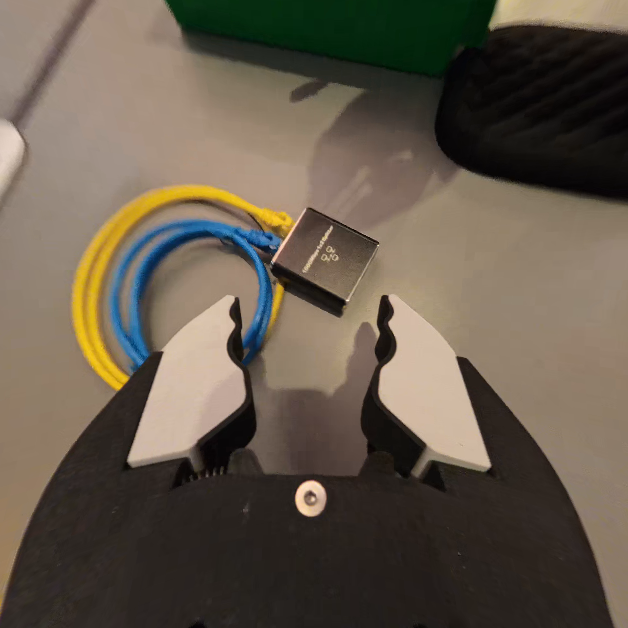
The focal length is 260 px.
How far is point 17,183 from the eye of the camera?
25.0cm

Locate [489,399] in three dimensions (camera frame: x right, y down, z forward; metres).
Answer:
(0.049, 0.024, 0.074)

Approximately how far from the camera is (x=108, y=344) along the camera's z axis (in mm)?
207

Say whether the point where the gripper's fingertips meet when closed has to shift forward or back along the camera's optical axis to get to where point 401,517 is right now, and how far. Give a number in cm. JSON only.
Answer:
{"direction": "back", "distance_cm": 9.7}

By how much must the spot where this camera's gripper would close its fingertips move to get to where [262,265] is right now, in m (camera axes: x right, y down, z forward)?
(-0.035, -0.026, 0.044)

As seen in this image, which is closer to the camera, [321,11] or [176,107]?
[321,11]

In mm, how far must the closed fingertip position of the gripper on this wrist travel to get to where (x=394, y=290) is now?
75

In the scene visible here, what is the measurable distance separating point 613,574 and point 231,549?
8.91 inches

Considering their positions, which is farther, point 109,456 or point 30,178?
point 30,178

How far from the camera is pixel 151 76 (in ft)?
0.845

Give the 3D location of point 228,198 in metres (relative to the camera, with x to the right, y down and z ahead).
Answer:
(-0.067, -0.090, 0.206)

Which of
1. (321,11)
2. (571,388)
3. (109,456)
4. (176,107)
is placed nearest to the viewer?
(109,456)

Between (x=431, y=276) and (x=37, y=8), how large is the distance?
519 mm

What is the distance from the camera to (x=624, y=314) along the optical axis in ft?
0.552

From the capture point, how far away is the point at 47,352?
21.2cm

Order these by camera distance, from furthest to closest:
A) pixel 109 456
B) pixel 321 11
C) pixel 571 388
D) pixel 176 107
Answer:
pixel 176 107 > pixel 321 11 > pixel 571 388 > pixel 109 456

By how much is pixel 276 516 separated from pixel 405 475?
0.125 feet

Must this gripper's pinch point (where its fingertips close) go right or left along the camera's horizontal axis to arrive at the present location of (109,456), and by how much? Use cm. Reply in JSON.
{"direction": "left", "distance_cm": 4.5}

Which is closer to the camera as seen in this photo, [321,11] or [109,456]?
[109,456]

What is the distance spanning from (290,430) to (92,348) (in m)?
0.162

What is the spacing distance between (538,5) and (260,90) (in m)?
0.248

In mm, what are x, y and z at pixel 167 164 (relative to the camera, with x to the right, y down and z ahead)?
(-131, -133, 234)

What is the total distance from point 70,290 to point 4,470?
142mm

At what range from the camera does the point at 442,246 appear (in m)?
0.192

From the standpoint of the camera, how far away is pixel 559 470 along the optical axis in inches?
6.12

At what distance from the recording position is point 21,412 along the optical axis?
0.673ft

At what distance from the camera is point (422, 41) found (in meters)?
0.200
